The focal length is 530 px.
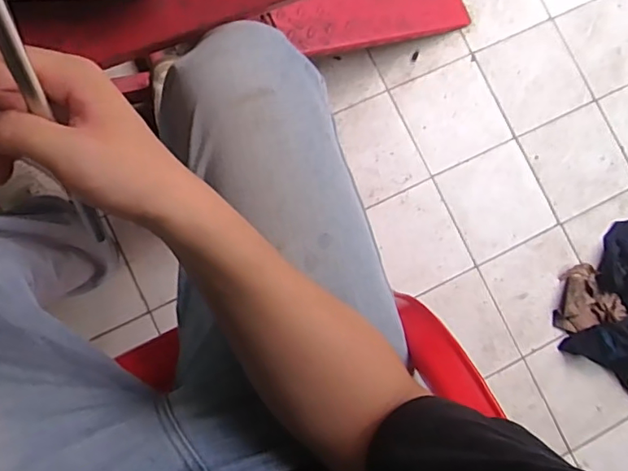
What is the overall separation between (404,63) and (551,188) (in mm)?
404

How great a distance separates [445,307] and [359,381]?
0.69 meters

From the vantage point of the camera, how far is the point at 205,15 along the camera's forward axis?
54.4cm

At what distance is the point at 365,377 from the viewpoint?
39.5 centimetres

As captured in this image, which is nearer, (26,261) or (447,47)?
(26,261)

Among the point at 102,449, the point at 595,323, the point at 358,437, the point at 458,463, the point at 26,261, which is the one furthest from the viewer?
the point at 595,323

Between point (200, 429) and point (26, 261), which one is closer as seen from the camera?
point (200, 429)

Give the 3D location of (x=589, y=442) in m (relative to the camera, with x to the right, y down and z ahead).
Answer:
(0.540, 0.405, 1.022)

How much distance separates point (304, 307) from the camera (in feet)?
1.23

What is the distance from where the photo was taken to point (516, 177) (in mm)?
1095

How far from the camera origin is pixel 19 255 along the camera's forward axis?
2.245 ft

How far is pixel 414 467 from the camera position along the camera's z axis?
339 millimetres

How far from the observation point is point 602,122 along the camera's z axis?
1114mm

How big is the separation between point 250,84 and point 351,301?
0.667 ft

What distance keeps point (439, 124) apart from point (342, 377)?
2.645 ft

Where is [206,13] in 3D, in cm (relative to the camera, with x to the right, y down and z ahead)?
(-10.9, -22.6, 54.3)

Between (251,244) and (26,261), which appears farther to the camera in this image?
(26,261)

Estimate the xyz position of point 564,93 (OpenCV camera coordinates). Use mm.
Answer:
(545, -310, 1120)

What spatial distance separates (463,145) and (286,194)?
0.74 meters

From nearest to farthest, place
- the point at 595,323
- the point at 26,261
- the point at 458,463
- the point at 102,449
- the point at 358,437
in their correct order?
the point at 458,463 → the point at 358,437 → the point at 102,449 → the point at 26,261 → the point at 595,323

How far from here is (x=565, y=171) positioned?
109.3 centimetres

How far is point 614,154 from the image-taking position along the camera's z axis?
43.50 inches

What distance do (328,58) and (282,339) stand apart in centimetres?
82.7
